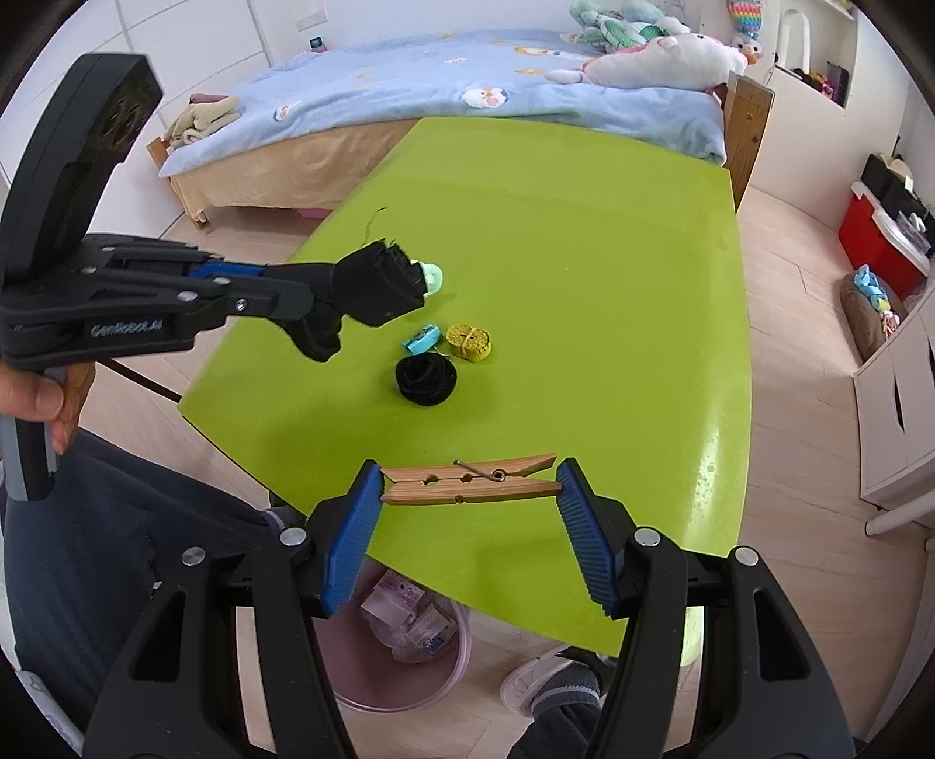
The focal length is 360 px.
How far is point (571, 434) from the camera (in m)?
0.210
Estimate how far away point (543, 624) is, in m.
0.154
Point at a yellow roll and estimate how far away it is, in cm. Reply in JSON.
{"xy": [468, 342], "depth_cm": 23.5}
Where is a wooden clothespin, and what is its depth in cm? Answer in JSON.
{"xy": [467, 476], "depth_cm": 11.7}
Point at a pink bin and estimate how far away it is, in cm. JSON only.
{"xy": [404, 660], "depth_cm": 41.3}
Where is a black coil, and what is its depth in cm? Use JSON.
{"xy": [426, 380], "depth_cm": 21.9}
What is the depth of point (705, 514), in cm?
17.3
